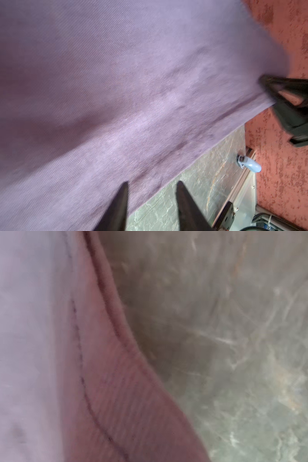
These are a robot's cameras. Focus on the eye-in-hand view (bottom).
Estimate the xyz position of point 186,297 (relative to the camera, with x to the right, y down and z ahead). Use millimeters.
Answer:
(14, -23, 158)

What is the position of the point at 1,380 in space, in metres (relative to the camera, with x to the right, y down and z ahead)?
(-0.094, 0.020, 0.174)

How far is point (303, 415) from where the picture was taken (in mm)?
145

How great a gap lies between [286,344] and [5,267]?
155 millimetres

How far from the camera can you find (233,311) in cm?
15.3

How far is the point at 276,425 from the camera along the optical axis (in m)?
0.148

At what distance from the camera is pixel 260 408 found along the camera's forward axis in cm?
14.9

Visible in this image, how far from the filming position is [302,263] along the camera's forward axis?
145 millimetres

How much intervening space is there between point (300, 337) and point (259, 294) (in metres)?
0.024

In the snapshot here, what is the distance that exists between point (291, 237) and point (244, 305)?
0.032 m

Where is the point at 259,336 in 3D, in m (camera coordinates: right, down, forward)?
(0.045, -0.004, 0.149)

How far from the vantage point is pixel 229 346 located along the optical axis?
0.153m

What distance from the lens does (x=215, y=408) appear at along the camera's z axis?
155 mm

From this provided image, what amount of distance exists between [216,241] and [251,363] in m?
0.056

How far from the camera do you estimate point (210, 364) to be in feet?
0.509

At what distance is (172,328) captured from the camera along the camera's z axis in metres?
0.160
